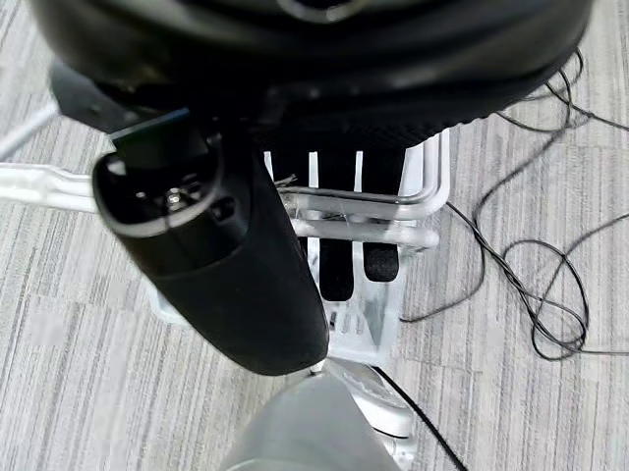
Prompt: please estimate depth for the point at column 622, row 414
A: 203.3cm
B: 395.1cm
C: 104.6cm
D: 53.8cm
Response: D

Prompt: From where this photo was taken, how far away is the point at column 505, row 246?
A: 88.7cm
B: 41.9cm
C: 28.8cm
D: 60.9cm
Response: D

Prompt: What depth would a depth sensor at the camera report for the point at column 570, row 144?
A: 63.1cm
B: 14.7cm
C: 38.8cm
D: 23.9cm
Response: A

Prompt: How much is the distance from the point at column 505, row 246 to the point at column 543, row 406?
A: 56.4cm
B: 30.6cm
Response: B

Prompt: 100cm: is the point at column 543, row 406 farther than that from the camera?
A: No
B: Yes
Response: A

Prompt: How far from the camera would you say the point at column 256, row 357 is?
A: 16.3cm
B: 8.0cm
C: 1.9cm
D: 3.9cm
Response: B

Prompt: For the point at column 120, row 346 and the point at column 515, row 451, which is farther from the camera?
A: the point at column 120, row 346
B: the point at column 515, row 451
Response: A

Prompt: Can you estimate how far the point at column 515, row 451 is from the point at column 570, row 144?
A: 62.4cm
B: 19.5cm
C: 34.9cm
Response: A

